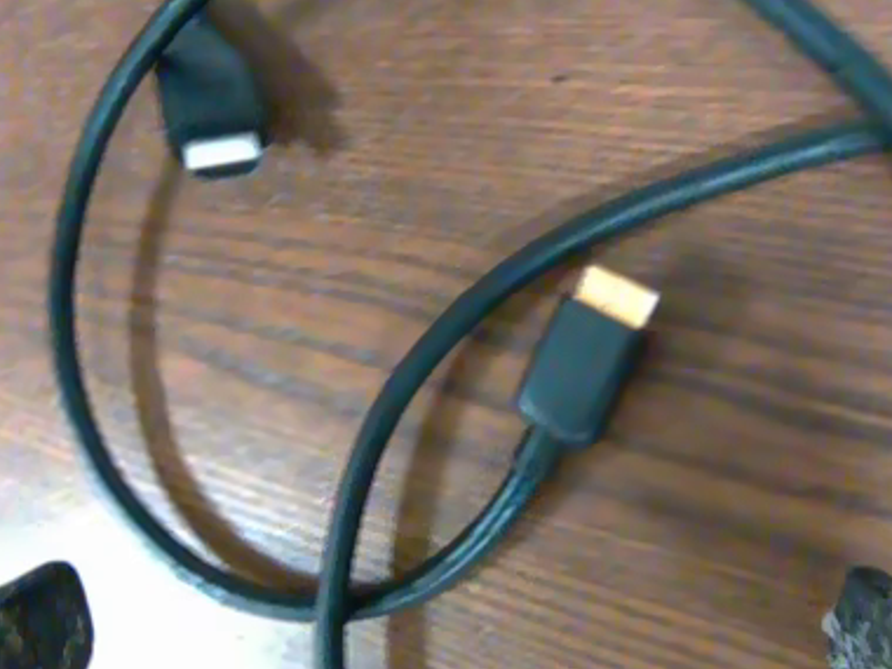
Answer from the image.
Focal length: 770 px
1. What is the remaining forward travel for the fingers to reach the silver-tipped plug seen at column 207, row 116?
~0.088 m
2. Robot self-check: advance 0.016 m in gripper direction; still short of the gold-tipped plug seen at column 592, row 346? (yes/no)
yes
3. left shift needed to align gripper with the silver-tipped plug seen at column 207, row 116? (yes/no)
yes
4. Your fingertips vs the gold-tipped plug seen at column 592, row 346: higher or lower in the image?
lower
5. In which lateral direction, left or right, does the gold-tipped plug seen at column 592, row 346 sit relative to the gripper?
right
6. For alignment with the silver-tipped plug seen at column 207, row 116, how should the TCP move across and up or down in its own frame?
left: 0.053 m and up: 0.049 m
